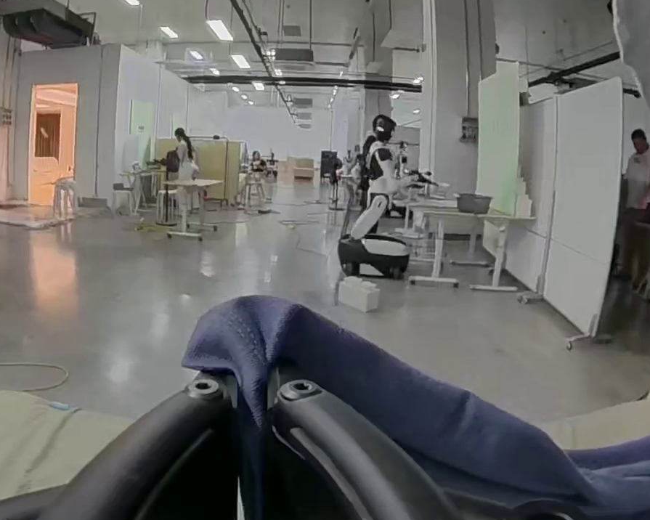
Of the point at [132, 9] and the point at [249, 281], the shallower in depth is the point at [249, 281].
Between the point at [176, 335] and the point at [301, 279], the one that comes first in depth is the point at [176, 335].
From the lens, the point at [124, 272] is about 3.6 m away.
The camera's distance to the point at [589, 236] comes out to 2.7 m.
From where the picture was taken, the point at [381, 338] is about 2.7 m away.
